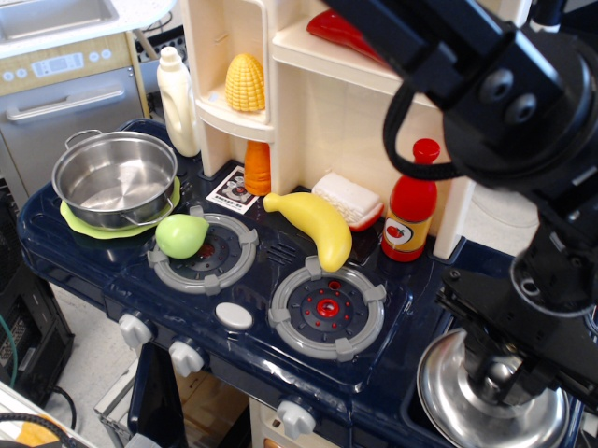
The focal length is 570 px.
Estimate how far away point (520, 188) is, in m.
0.163
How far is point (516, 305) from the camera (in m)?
0.287
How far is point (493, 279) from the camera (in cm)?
32.5
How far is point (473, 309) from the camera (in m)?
0.334
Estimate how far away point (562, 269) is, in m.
0.246
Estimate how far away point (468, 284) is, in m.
0.323
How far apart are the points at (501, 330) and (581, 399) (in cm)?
5.3
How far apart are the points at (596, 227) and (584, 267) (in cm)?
4.1
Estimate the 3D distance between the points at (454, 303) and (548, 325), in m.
0.065
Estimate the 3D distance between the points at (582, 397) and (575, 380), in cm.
1.0
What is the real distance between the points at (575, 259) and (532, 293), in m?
0.035
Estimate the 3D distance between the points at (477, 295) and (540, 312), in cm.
5.6
